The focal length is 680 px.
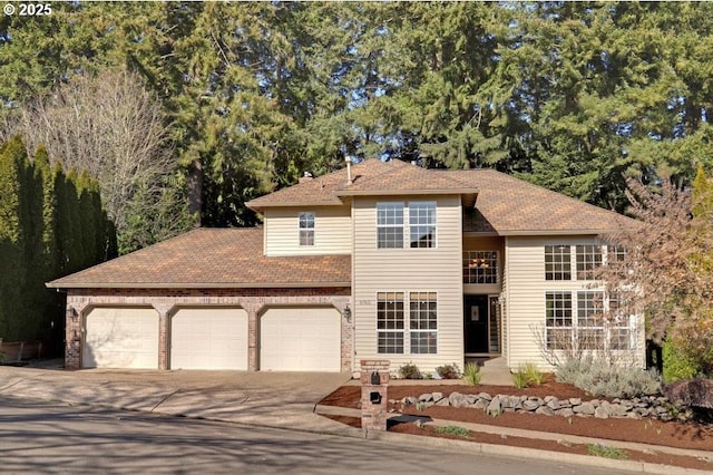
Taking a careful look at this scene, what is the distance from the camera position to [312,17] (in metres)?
39.2

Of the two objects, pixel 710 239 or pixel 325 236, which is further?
pixel 325 236

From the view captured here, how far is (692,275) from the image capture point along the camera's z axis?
11.5 m

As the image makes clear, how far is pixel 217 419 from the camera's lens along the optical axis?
43.8 feet

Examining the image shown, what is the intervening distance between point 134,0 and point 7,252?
18.9 metres

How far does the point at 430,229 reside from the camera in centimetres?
1870

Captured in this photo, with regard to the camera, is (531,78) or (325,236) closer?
(325,236)

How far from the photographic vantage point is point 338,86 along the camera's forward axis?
3838 centimetres

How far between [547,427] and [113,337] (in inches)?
523

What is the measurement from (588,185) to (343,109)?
13889 millimetres

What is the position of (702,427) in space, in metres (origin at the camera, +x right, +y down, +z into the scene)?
(6.93, 3.80, 13.57)

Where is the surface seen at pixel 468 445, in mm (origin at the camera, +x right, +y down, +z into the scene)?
(1932, 3584, 11688)

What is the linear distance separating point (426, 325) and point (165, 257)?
352 inches

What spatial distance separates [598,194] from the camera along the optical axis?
3275 centimetres

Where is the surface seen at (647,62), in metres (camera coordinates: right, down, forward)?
(14.96, -8.95, 34.78)

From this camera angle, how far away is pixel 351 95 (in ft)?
125

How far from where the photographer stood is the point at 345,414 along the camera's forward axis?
1366cm

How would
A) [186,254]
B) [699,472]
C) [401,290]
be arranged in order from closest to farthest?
[699,472] < [401,290] < [186,254]

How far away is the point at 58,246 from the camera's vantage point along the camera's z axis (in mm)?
23750

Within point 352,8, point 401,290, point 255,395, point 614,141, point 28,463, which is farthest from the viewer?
point 352,8

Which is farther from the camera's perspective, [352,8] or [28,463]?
[352,8]

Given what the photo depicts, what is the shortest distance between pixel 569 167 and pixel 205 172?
18.3 m

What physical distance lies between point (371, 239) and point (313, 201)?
10.3ft
